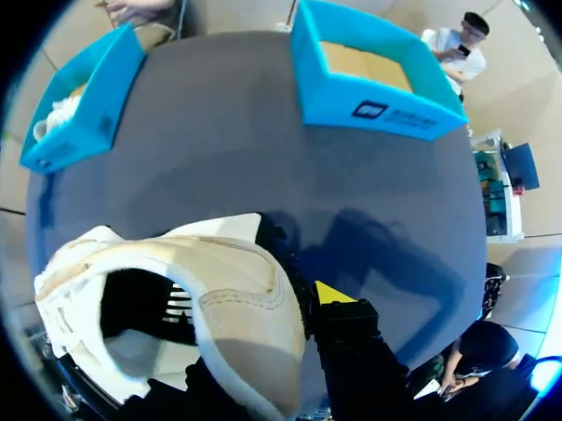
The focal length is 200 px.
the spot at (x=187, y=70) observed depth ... 32.3 cm.
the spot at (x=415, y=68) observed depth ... 35.6 cm.
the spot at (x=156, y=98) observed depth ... 30.7 cm.
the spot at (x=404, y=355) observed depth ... 31.4 cm.
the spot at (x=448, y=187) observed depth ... 38.4 cm.
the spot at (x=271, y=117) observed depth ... 33.4 cm.
